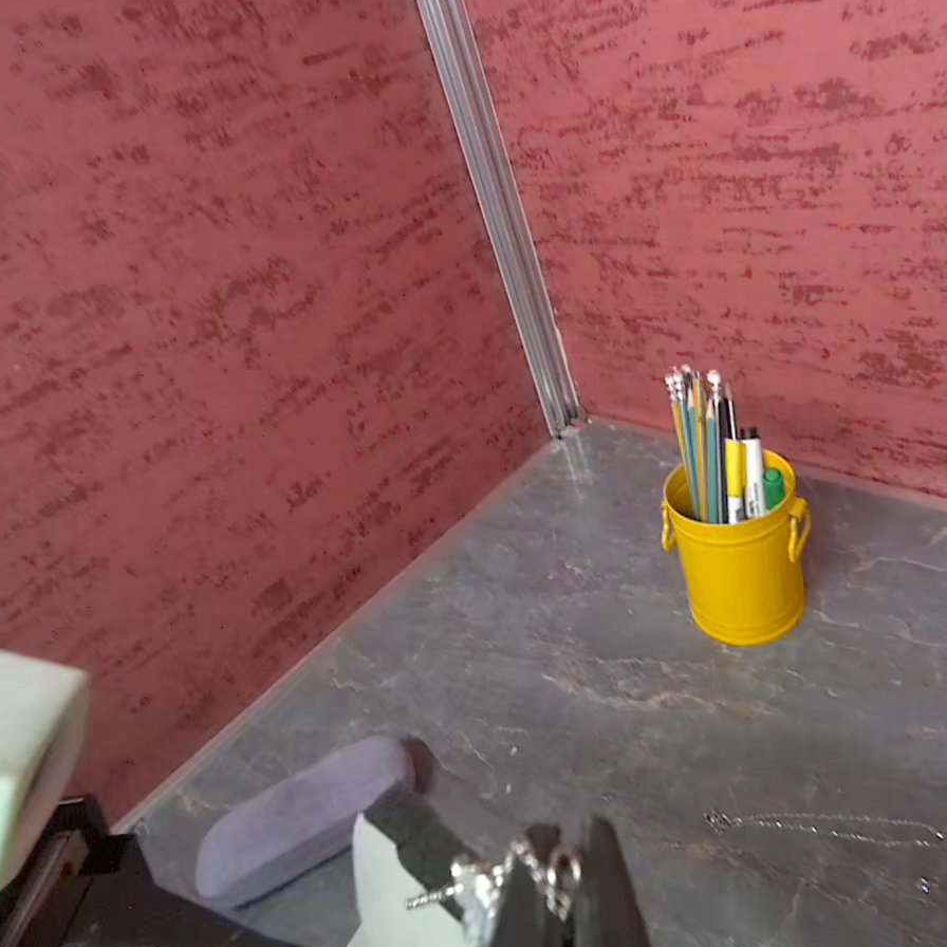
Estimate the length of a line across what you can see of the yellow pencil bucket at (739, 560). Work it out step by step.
Physical span ≈ 9.1 cm
Edges: (680, 562), (805, 540)
Span in pixels = √((805 − 680)² + (562 − 540)²) = 127 px
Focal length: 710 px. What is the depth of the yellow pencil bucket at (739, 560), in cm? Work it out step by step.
Distance = focal length × physical span ÷ span in pixels = 710 × 9.1 ÷ 127 = 50.9 cm
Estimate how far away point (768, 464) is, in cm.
54.5
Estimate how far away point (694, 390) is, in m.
0.524
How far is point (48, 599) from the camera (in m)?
0.583
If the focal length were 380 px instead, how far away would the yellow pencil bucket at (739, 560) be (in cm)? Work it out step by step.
Distance = focal length × physical span ÷ span in pixels = 380 × 9.1 ÷ 127 = 27.2 cm
